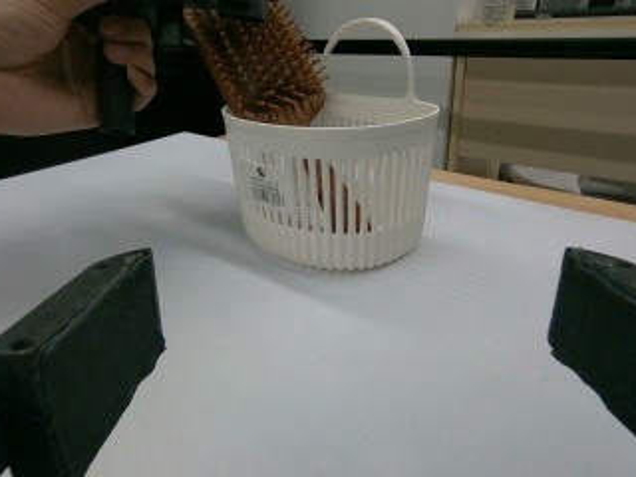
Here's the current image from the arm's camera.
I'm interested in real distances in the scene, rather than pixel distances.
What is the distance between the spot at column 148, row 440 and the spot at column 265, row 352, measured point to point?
That's roughly 2.7 inches.
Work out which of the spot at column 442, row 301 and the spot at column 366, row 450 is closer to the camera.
The nearer one is the spot at column 366, row 450.
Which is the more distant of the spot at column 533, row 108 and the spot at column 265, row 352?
The spot at column 533, row 108, it's more distant.
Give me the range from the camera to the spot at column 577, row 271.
Somewhere near 3.3 inches.
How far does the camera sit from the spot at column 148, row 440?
The depth is 7.2 inches.
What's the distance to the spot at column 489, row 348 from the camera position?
That's 8.9 inches.
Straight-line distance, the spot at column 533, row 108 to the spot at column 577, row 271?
Best guess: 55.5 inches.
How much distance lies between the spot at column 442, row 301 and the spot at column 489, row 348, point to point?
approx 1.8 inches
